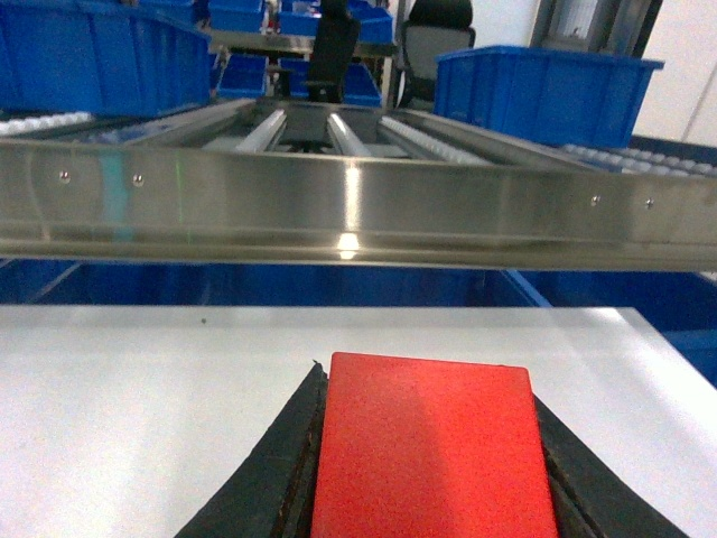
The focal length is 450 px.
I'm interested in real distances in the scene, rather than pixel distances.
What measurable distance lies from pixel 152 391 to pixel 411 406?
14.47 inches

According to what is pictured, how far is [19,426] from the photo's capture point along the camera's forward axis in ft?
1.122

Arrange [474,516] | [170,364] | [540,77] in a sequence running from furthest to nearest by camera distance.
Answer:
[540,77] → [170,364] → [474,516]

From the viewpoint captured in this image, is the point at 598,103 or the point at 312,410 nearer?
the point at 312,410

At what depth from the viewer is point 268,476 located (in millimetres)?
65

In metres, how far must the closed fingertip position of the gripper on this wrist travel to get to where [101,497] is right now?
0.305

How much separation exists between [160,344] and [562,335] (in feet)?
1.387

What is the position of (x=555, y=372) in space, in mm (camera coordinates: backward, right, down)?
(-450, 188, 95)

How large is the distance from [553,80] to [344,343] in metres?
0.731

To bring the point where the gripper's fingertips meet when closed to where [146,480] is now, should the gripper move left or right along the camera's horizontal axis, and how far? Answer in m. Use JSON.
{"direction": "left", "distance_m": 0.166}

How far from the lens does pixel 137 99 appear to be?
0.819m

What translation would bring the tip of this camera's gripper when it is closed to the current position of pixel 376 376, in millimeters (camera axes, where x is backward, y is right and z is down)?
(21, -7, -6)

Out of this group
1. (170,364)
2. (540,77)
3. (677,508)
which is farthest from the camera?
(540,77)

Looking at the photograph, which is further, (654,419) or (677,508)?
(654,419)

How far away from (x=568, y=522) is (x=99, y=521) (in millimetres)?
329

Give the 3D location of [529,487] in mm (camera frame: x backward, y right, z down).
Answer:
(-68, 25, 32)

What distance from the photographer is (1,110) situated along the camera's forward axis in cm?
77.9

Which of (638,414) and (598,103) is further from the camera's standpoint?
(598,103)

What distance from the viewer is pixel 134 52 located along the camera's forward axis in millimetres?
778

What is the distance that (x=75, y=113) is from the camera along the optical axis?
0.796 metres

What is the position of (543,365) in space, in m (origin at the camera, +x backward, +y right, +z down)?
(-0.457, 0.179, 0.089)

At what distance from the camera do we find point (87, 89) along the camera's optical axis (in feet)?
2.606

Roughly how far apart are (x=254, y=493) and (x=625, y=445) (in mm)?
411

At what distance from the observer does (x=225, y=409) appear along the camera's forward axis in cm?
37.1

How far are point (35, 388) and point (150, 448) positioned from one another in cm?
12.6

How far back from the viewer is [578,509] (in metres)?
0.063

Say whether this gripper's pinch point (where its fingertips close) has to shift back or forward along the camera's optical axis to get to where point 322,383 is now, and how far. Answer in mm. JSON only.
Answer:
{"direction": "back", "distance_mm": 21}
